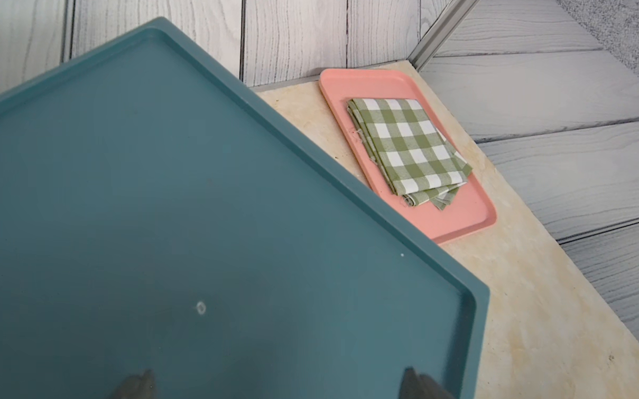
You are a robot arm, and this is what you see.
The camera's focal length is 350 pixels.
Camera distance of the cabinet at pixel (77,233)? 11.5 centimetres
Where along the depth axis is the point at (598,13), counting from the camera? 60.7 centimetres
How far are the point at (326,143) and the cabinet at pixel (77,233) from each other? 41.4 centimetres
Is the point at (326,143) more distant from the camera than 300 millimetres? Yes
